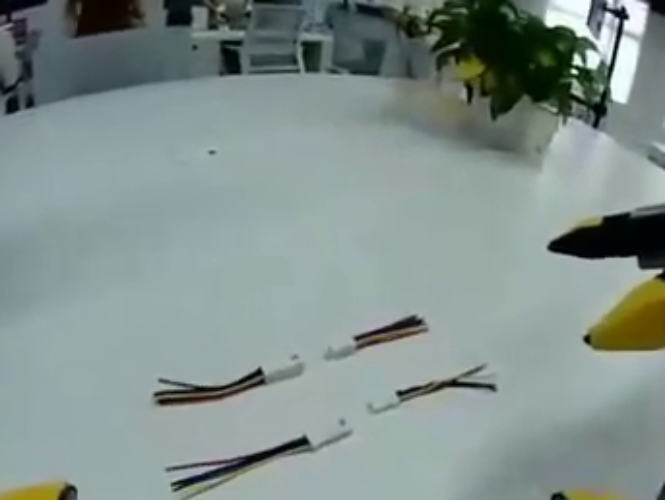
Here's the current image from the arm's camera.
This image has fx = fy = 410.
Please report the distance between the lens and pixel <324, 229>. It's 15.3 in away.
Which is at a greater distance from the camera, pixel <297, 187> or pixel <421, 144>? Pixel <421, 144> is further.
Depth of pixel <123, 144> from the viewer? 21.4 in from the camera.
